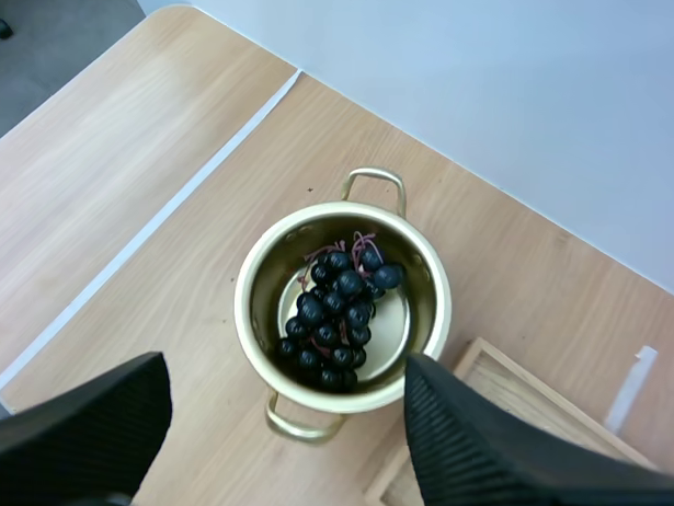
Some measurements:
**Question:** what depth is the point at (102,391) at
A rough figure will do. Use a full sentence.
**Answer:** The distance from the camera to the point at (102,391) comes out to 3 inches.

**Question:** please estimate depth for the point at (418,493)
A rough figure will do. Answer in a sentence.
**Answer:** Seen from the camera, the point at (418,493) lies at a depth of 13 inches.

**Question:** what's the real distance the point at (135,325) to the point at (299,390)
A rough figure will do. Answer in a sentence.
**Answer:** A string stretched from the point at (135,325) to the point at (299,390) would measure 8 inches.

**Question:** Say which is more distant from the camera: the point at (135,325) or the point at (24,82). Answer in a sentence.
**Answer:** Comparing how far the point at (135,325) and the point at (24,82) are from the camera, the farther is the point at (24,82).

